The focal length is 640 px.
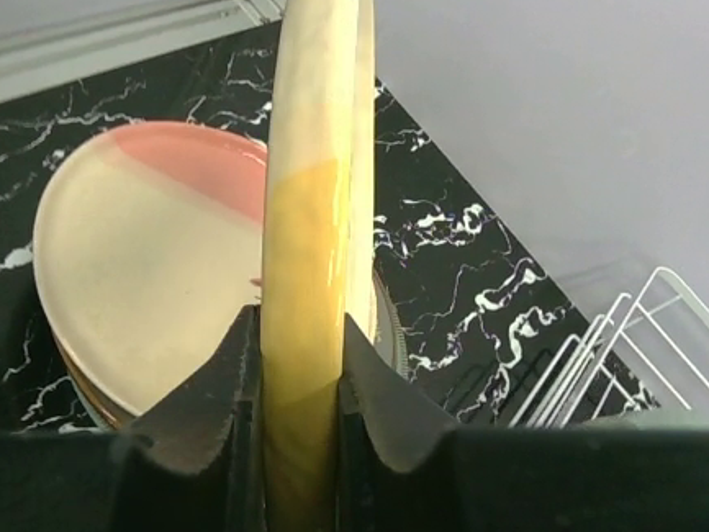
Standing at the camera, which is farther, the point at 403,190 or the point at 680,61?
the point at 403,190

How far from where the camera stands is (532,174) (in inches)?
23.85

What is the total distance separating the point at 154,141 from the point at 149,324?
124 millimetres

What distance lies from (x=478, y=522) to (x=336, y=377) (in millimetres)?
71

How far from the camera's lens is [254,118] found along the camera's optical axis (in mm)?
539

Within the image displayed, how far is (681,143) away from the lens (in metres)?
0.515

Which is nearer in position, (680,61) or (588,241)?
(680,61)

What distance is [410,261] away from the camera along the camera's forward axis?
0.555m

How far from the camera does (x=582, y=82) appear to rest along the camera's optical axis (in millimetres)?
538

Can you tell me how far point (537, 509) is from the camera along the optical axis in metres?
0.032

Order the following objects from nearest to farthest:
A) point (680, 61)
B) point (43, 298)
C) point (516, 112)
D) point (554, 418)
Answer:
point (43, 298), point (680, 61), point (554, 418), point (516, 112)

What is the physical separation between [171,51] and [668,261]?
46.1cm

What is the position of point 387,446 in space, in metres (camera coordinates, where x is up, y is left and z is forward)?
(-0.020, -0.004, 0.073)

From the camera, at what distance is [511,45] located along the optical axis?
55.9cm

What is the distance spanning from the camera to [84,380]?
301mm

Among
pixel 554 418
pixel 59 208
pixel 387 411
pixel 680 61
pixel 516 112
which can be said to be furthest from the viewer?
pixel 516 112

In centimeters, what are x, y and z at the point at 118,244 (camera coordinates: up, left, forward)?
(1.2, 12.8, 34.1)

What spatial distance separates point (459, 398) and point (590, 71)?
11.21 inches

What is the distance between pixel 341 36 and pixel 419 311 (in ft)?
1.426

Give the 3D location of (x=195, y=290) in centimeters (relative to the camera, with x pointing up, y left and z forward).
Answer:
(-1.4, 8.9, 35.4)

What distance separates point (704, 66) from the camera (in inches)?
18.87

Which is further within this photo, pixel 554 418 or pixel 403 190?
pixel 403 190

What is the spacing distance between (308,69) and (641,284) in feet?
1.820
